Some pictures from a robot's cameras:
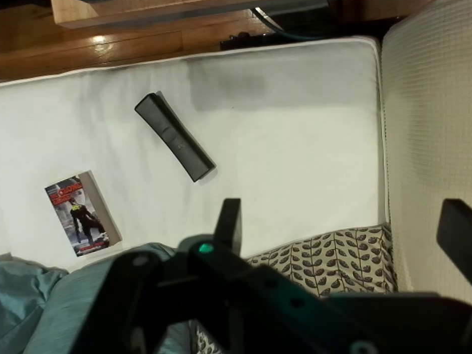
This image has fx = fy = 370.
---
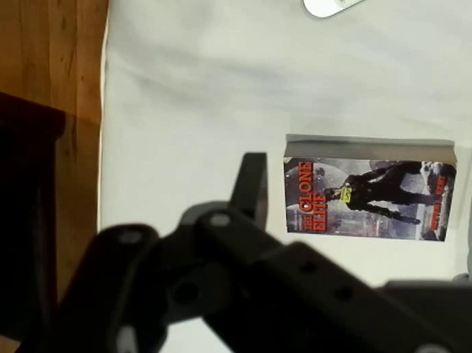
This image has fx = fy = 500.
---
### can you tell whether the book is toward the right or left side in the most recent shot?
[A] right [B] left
A

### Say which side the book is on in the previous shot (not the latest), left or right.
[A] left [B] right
A

